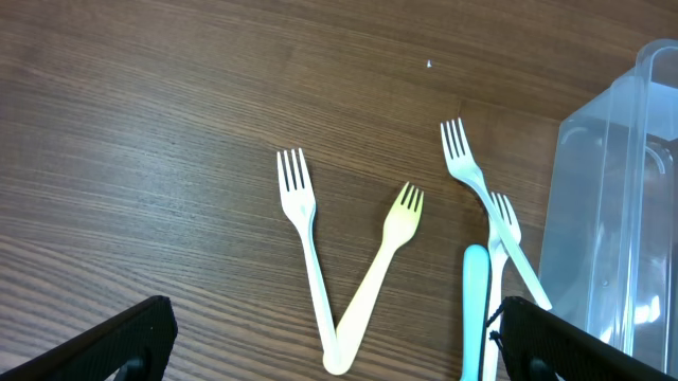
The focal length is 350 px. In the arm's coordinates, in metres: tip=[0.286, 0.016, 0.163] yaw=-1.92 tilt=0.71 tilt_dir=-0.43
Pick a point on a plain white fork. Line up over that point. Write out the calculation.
Plain white fork: at (298, 199)
Where the gripper would land: (322, 293)
Error right in the picture ≈ -0.022 m
Error up in the picture ≈ 0.072 m
Picture right, in the arm's axes = (cos(yaw), sin(yaw)) = (cos(-1.92), sin(-1.92)) = (-0.342, -0.940)
Picture up, in the arm's axes = (-sin(yaw), cos(yaw)) = (0.940, -0.342)
Move = error right × picture right + error up × picture up = -0.022 × (-0.342, -0.940) + 0.072 × (0.940, -0.342) = (0.075, -0.004) m
Goal = tip + move = (0.286, 0.016) + (0.075, -0.004) = (0.361, 0.012) m
Length of the move = √(0.075² + (-0.004)²) = 0.075 m
Lined up already (within 0.02 m)? 0.075 ≥ 0.02, so no
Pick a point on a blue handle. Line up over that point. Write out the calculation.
Blue handle: at (477, 257)
Where the gripper would land: (322, 293)
Error right in the picture ≈ 0.124 m
Error up in the picture ≈ 0.028 m
Picture right, in the arm's axes = (cos(yaw), sin(yaw)) = (cos(-1.92), sin(-1.92)) = (-0.342, -0.940)
Picture up, in the arm's axes = (-sin(yaw), cos(yaw)) = (0.940, -0.342)
Move = error right × picture right + error up × picture up = 0.124 × (-0.342, -0.940) + 0.028 × (0.940, -0.342) = (-0.016, -0.126) m
Goal = tip + move = (0.286, 0.016) + (-0.016, -0.126) = (0.270, -0.110) m
Length of the move = √((-0.016)² + (-0.126)²) = 0.127 m
Lined up already (within 0.02 m)? 0.127 ≥ 0.02, so no
